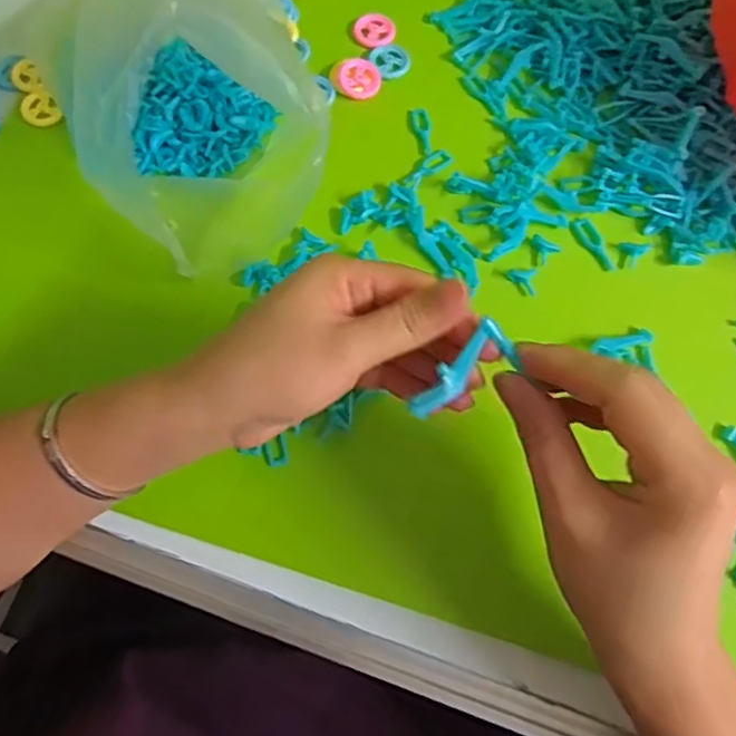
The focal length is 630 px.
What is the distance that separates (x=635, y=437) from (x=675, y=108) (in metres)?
0.283

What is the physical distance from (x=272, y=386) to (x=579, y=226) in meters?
0.247

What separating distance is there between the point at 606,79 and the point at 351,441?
30.2 centimetres

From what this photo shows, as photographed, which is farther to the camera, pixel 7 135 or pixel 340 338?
pixel 7 135

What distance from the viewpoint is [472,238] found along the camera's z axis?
1.300 ft

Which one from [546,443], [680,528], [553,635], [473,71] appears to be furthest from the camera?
[473,71]

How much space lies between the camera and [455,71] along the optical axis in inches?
17.03

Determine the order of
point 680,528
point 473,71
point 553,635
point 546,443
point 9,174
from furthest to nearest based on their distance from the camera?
point 473,71 → point 9,174 → point 553,635 → point 546,443 → point 680,528

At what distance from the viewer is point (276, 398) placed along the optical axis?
257mm

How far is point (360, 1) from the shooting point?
0.445 meters

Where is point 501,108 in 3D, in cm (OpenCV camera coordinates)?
(9.0, -18.0, 42.4)

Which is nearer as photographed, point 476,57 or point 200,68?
point 200,68

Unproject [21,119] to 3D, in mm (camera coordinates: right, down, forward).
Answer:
(-232, -167, 393)

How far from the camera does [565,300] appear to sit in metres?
0.403

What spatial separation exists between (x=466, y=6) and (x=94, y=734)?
0.496 meters

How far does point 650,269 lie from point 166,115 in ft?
1.048

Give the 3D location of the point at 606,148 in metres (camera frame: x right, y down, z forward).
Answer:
(0.152, -0.143, 0.404)

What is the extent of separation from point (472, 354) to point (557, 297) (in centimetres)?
15.9

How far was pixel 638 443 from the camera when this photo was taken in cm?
24.4

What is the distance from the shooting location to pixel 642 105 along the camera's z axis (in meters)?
0.421

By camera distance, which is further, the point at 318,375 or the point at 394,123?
the point at 394,123

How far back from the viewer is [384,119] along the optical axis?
16.58 inches

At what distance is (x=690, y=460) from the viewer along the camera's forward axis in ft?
0.777
